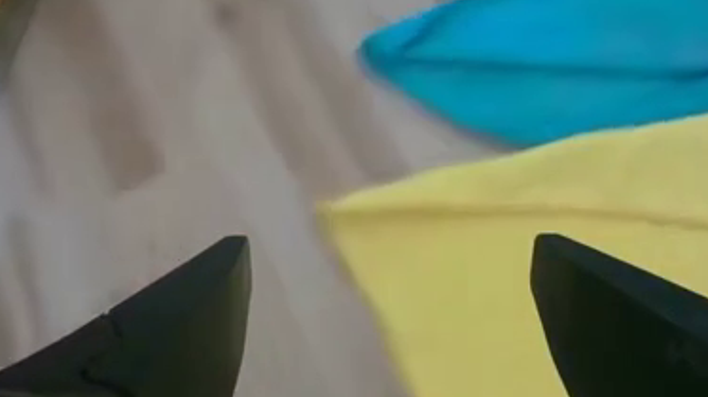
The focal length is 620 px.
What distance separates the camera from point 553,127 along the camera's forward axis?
0.47 m

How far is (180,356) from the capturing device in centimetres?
7.3

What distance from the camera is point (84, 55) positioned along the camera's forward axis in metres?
0.52

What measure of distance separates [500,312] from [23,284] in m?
0.35

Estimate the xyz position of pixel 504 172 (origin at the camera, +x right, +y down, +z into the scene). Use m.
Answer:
(0.109, -0.019, 0.453)

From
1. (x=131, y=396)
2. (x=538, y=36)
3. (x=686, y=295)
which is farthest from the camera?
(x=538, y=36)

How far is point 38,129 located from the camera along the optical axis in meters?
0.50

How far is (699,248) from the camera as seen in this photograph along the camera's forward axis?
1.423 ft

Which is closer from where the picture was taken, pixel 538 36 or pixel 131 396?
pixel 131 396

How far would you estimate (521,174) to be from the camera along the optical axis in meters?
0.45

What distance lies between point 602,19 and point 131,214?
406 mm

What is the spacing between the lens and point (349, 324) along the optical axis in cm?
43.7

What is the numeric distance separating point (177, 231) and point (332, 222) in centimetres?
11.9

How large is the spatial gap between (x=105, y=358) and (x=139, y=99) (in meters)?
0.48

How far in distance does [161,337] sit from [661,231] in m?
0.44

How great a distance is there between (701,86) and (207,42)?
397mm

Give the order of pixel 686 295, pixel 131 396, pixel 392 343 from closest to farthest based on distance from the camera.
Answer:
pixel 131 396
pixel 686 295
pixel 392 343

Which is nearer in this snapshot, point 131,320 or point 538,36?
point 131,320

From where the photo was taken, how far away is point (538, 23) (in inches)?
19.47

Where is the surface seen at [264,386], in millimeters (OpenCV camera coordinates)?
(-62, 128, 428)

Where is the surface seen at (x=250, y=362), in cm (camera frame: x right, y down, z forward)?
(-7.2, 11.3, 43.3)

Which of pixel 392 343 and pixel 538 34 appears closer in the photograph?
pixel 392 343

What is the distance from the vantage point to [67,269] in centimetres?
46.3
